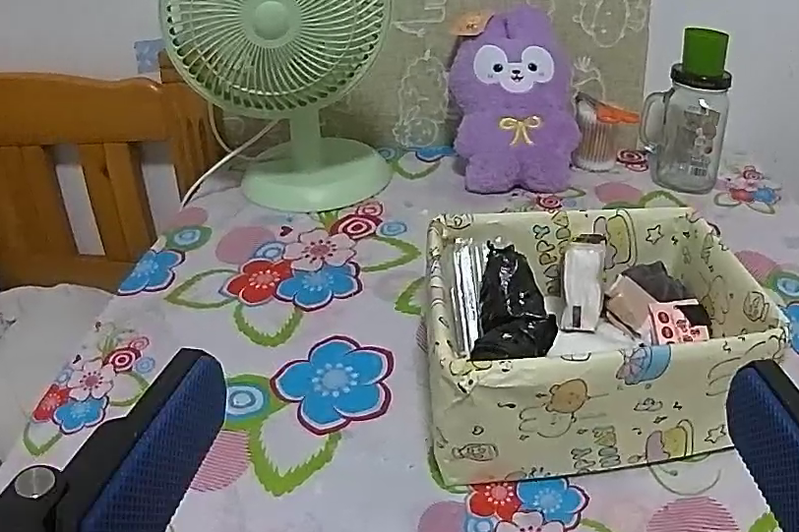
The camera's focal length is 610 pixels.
Edge to edge, how wide is the purple plush? I need it in millimeters. No need to be exact. -> 132 mm
What depth would a depth sensor at the camera report for the purple plush? I need it in millimeters. No need to be exact. -> 651 mm
Looking at this photo, what's the depth of the box? I need it in millimeters. No need to be exact. -> 294 mm
